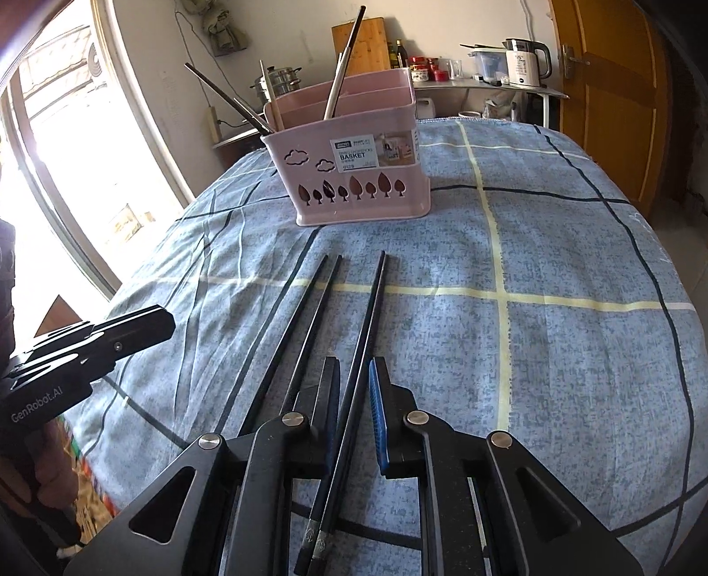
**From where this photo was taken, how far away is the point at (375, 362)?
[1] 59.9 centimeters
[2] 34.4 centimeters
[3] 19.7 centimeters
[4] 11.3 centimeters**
4

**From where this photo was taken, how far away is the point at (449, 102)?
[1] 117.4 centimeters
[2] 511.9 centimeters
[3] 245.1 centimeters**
1

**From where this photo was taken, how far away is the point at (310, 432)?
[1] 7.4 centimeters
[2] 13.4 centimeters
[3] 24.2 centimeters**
1

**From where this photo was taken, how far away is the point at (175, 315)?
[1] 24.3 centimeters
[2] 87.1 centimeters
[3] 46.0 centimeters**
1

